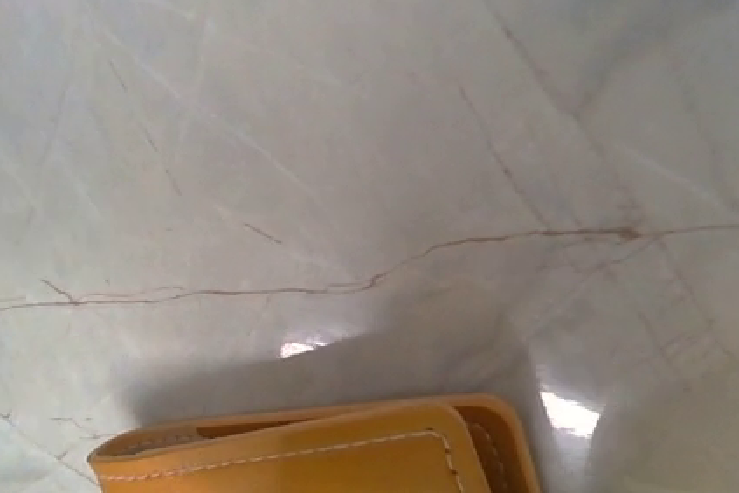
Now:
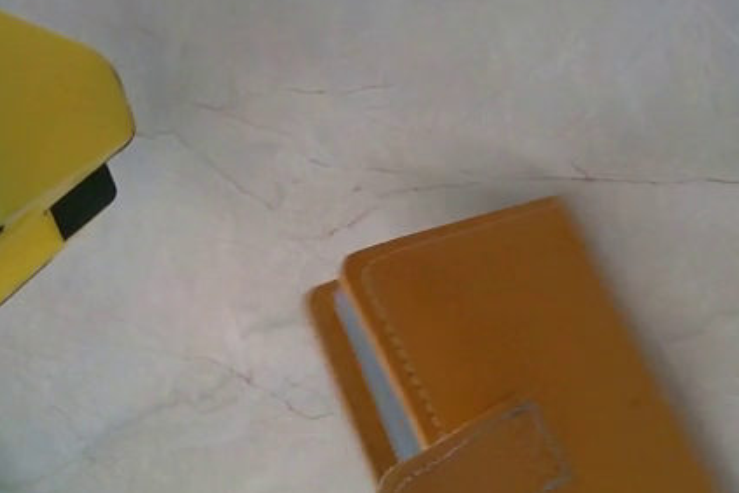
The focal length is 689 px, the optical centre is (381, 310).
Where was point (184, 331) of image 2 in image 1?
out of view
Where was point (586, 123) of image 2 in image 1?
[38, 224]
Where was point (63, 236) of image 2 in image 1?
out of view
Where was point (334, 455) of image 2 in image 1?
out of view
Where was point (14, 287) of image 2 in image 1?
out of view
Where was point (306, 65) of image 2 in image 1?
out of view
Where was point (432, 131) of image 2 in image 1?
out of view
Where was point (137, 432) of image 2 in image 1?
out of view
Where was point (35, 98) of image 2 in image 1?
out of view
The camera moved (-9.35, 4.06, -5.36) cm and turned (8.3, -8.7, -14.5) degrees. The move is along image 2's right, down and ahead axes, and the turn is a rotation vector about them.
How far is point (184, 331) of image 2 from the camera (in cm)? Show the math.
In image 1: out of view, so can't triangulate
Depth ≈ 28.4 cm
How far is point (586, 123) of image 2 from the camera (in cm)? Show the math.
In image 1: (38, 224)
Lens distortion: small
Corrected for the turn = (38, 224) rotated by (-8.3, 8.7, 14.5) degrees = (181, 261)
Parallax in x = 181 - 586 = -405 px
Pixels from centre = 181 - 381 = -200 px
Depth = (focal length * move right - pixels from centre * move ahead) / parallax = (689 * (-9.35) - (-200) * (-5.36)) / (-405) = (-6442.15 - 1072) / (-405) = -7514.15 / (-405) = 18.6 cm
